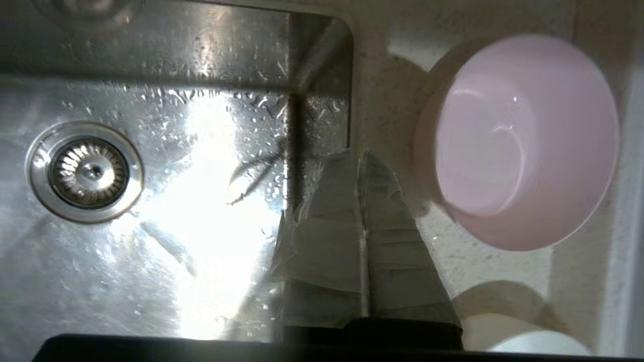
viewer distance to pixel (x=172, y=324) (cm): 40
